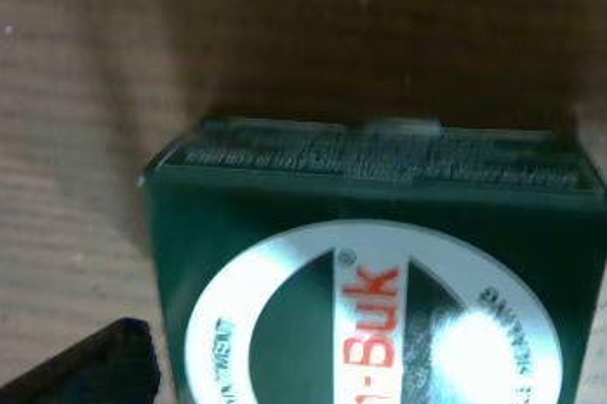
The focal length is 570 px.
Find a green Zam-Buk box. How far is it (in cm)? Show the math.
Position in the image: (381, 251)
Edges: (160, 288), (597, 288)
Size in the image = 597 - 160 = 437 px
Real size ≈ 6.0 cm
Distance from the camera = focal length * real size / size in the image = 570 * 6.0 / 437 = 7.8 cm
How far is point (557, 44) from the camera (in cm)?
8.6
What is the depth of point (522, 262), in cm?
7.3
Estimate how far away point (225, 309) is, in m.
0.080
